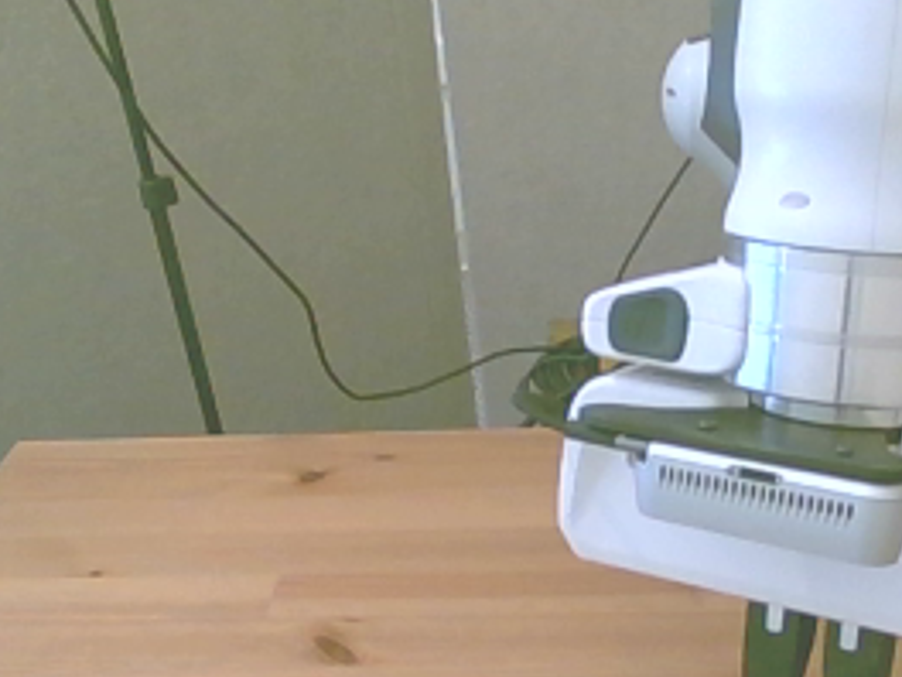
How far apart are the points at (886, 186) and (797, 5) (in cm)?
5.7
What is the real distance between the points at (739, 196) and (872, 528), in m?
0.115
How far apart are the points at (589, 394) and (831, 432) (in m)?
0.092
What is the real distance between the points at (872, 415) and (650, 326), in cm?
7.9
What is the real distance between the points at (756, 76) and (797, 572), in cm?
16.1
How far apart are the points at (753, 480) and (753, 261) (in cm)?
7.9
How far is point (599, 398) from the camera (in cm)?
47.3
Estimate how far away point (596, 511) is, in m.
0.493
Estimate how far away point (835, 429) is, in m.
0.428
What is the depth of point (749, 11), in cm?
41.0
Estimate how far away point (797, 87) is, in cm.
39.3
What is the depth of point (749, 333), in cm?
42.2
